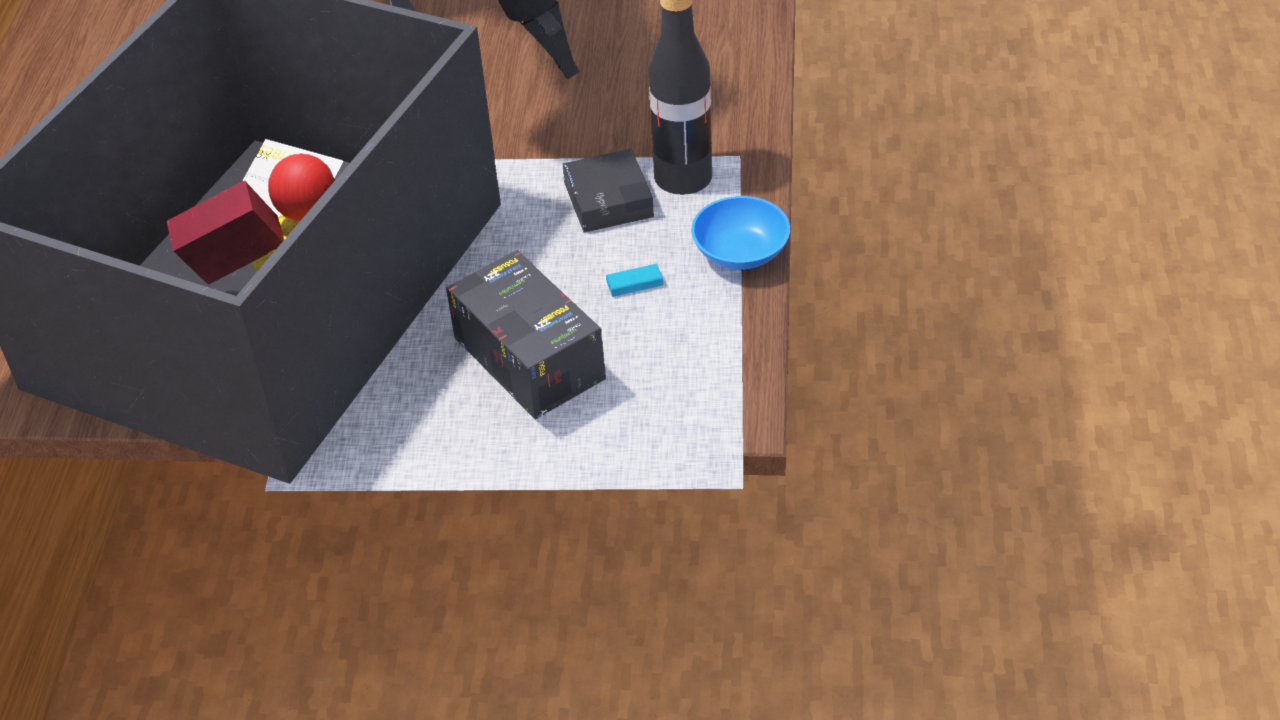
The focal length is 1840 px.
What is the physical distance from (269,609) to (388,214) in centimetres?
87.6

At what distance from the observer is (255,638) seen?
7.634 ft

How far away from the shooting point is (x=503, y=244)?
5.983 ft

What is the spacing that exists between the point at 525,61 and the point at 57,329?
0.646m

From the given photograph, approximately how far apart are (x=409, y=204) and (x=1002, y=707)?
3.292 feet

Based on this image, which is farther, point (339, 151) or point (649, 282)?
point (339, 151)

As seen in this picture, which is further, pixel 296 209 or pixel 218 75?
pixel 218 75

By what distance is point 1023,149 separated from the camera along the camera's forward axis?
114.82 inches

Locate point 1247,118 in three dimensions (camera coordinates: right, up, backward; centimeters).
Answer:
(97.4, 38.7, -294.4)

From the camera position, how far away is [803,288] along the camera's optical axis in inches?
107.11

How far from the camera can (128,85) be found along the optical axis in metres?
1.726

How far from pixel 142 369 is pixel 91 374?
2.86 inches

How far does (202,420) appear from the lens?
63.33 inches

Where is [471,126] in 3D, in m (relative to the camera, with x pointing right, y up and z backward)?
(-0.161, 0.223, -1.754)

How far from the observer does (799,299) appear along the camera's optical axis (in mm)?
2705

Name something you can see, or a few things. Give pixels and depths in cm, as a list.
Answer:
- block [225, 232]: 167.7 cm

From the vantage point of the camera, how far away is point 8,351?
5.490 ft

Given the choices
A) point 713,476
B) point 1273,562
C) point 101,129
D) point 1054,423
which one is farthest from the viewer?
point 1054,423
